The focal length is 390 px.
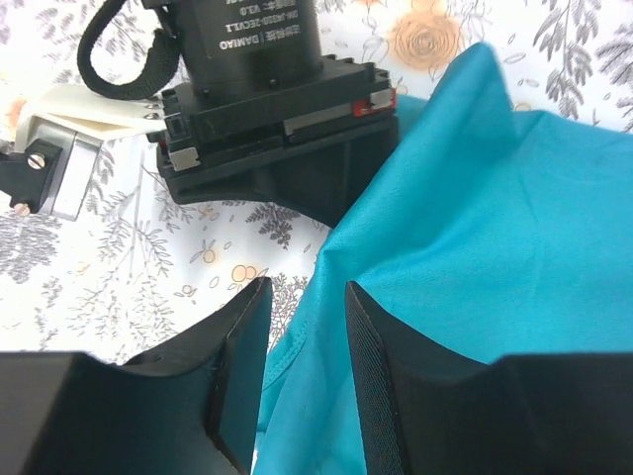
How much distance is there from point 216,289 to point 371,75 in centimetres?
16.6

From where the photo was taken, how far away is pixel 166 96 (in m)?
0.158

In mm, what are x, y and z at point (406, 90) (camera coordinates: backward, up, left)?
(-251, 98, -64)

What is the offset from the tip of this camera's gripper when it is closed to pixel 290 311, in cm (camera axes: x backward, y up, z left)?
(-9.7, -2.6, 1.0)

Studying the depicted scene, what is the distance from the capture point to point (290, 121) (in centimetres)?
14.8

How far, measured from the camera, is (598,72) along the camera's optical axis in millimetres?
235

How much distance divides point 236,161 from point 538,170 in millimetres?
162

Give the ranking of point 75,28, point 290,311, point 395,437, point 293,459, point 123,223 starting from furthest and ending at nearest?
point 75,28, point 123,223, point 290,311, point 293,459, point 395,437

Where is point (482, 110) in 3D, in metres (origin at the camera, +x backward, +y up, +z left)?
(-0.189, 0.064, -0.085)

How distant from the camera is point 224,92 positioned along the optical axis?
0.141 metres

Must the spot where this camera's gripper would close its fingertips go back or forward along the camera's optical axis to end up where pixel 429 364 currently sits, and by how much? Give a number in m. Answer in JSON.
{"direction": "back", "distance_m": 0.079}

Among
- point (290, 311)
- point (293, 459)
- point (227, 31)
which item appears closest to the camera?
point (227, 31)

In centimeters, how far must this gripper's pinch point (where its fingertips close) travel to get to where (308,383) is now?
7.5

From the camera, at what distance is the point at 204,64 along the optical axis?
138mm

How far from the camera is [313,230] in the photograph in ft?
0.819

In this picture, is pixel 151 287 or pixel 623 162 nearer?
pixel 623 162

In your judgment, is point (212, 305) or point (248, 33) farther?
point (212, 305)

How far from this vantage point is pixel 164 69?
150mm

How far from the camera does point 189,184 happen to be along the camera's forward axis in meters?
0.145

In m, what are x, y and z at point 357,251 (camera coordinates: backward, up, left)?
(-0.198, -0.005, -0.025)

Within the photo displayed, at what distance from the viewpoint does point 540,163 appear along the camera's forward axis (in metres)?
0.207

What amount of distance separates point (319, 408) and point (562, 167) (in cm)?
18.1

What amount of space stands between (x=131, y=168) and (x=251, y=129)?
16.6cm

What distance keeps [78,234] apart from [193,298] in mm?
100

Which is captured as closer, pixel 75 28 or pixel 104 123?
pixel 104 123

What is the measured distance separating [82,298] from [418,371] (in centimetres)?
27.1

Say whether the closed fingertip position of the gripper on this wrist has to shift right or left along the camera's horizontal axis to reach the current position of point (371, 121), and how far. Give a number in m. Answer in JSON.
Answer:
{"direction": "right", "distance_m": 0.027}
